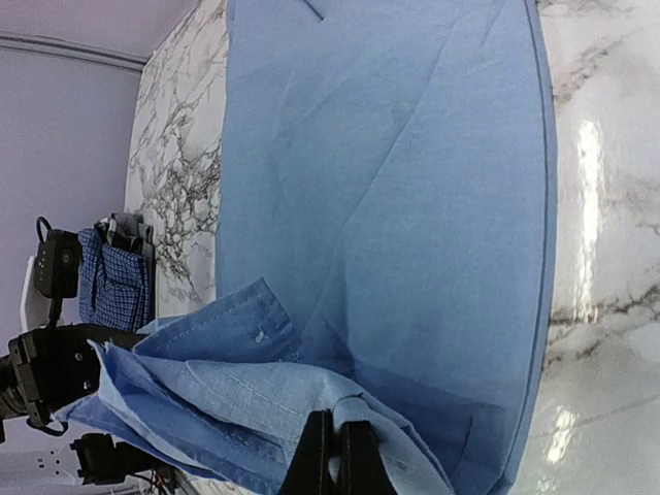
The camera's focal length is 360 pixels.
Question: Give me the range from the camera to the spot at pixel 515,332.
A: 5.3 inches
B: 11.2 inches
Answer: A: 5.3 inches

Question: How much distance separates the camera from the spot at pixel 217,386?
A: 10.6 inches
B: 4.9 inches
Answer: B: 4.9 inches

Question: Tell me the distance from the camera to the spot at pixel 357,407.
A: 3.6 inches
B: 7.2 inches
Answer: A: 3.6 inches

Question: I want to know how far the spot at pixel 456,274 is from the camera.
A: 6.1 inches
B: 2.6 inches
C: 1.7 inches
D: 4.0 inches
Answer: A: 6.1 inches

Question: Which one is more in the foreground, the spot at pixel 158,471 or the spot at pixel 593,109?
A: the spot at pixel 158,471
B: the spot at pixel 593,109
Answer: B: the spot at pixel 593,109

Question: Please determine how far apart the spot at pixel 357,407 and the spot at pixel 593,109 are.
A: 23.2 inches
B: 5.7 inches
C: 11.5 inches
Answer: B: 5.7 inches

